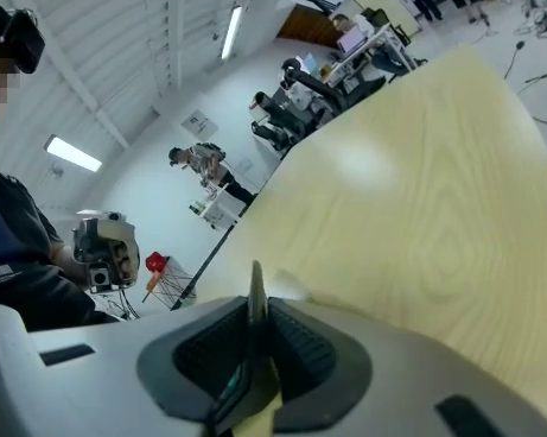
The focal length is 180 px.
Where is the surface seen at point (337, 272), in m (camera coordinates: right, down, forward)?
(0.059, 0.049, 0.158)

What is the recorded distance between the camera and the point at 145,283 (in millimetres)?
2619

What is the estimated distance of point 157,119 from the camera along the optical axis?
8.609 feet

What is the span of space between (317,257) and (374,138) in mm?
195

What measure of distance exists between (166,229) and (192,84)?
2841mm

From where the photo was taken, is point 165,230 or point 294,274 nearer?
point 294,274

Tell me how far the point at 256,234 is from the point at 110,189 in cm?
343.3

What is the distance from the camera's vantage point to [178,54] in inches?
71.01

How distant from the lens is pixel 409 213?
0.433ft

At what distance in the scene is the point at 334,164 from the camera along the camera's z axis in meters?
0.295

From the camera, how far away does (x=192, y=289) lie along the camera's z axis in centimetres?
292.4

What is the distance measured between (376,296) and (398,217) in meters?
0.069

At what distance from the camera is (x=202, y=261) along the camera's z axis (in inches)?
119.96

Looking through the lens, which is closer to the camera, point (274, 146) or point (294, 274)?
point (294, 274)

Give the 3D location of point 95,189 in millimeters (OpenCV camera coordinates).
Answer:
(-3064, -497, 2233)

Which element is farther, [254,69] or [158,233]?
[254,69]

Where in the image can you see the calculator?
(255,286)

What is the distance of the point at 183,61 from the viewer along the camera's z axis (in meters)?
2.206
